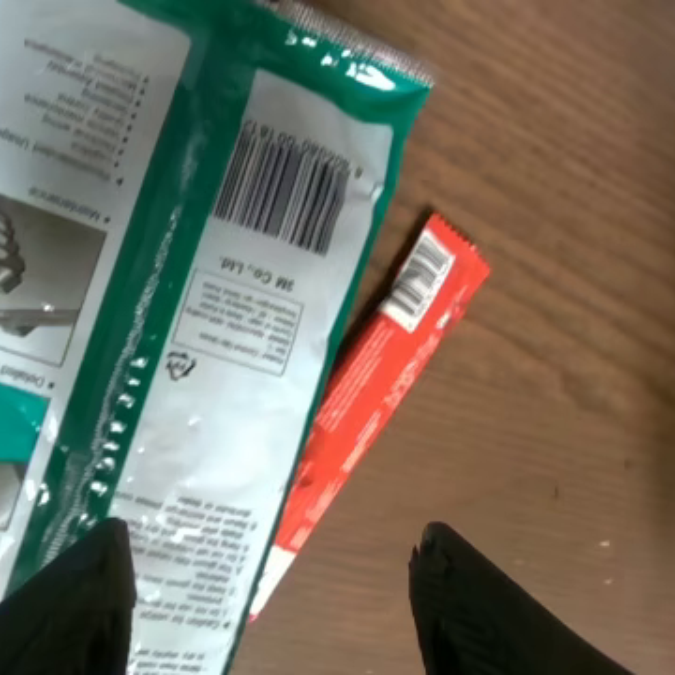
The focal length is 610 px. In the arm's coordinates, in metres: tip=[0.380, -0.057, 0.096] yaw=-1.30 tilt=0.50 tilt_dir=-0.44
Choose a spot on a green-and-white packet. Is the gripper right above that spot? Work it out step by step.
Green-and-white packet: pixel (96, 321)
Spot straight below the gripper: (165, 430)
Gap right in the image ≈ -0.018 m
Gap up in the image ≈ 0.032 m
Image right, in the arm's axes = (cos(yaw), sin(yaw)) = (cos(-1.30), sin(-1.30)) = (0.267, -0.964)
Image up, in the arm's axes = (-sin(yaw), cos(yaw)) = (0.964, 0.267)
Move = gap right × image right + gap up × image up = -0.018 × (0.267, -0.964) + 0.032 × (0.964, 0.267) = (0.026, 0.026) m
New position = tip + move = (0.380, -0.057) + (0.026, 0.026) = (0.406, -0.031) m
Distance to move = √(0.026² + 0.026²) = 0.037 m
Lined up (within 0.02 m)? 0.037 ≥ 0.02, so no
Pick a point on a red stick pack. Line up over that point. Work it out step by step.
Red stick pack: pixel (377, 392)
Spot straight below the gripper: (165, 430)
Gap right in the image ≈ 0.074 m
Gap up in the image ≈ 0.006 m
Image right, in the arm's axes = (cos(yaw), sin(yaw)) = (cos(-1.30), sin(-1.30)) = (0.267, -0.964)
Image up, in the arm's axes = (-sin(yaw), cos(yaw)) = (0.964, 0.267)
Move = gap right × image right + gap up × image up = 0.074 × (0.267, -0.964) + 0.006 × (0.964, 0.267) = (0.026, -0.070) m
New position = tip + move = (0.380, -0.057) + (0.026, -0.070) = (0.406, -0.127) m
Distance to move = √(0.026² + (-0.070)²) = 0.075 m
Lined up before the move (within 0.02 m)? 0.075 ≥ 0.02, so no
